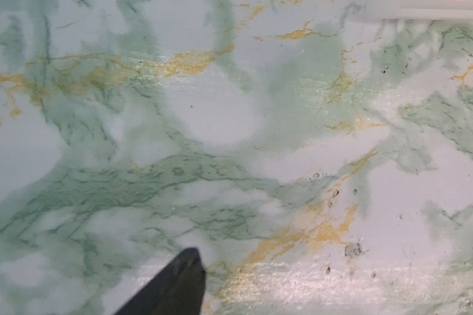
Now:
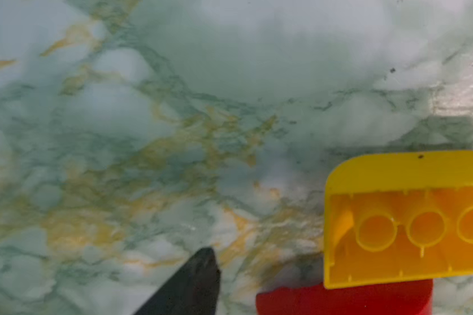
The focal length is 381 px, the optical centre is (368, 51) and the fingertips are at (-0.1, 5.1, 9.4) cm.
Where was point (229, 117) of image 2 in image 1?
out of view
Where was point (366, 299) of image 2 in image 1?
out of view
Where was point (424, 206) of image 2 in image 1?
out of view
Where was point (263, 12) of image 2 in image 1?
[312, 292]
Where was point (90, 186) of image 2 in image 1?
out of view
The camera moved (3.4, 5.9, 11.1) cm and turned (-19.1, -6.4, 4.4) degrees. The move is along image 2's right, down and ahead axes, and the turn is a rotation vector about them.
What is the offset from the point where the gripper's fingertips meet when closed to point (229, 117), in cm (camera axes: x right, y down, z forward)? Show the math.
Match in image 1: out of view, so can't triangulate
Estimated depth ≈ 12.4 cm
Right of the camera ≈ -4.6 cm
Down from the camera ≈ 2.0 cm
Offset = (right, down, depth) - fingertips = (-4.6, 2.0, 12.4) - (-0.1, 5.1, 9.4) = (-4.5, -3.1, 3.0) cm
Between the fingers? no
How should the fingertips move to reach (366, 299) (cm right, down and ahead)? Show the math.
Match in image 1: out of view, so can't triangulate
Estimated depth ≈ 13.1 cm
Right of the camera ≈ -0.1 cm
Down from the camera ≈ 8.0 cm
Offset = (right, down, depth) - fingertips = (-0.1, 8.0, 13.1) - (-0.1, 5.1, 9.4) = (0.0, 2.9, 3.7) cm
Between the fingers? no
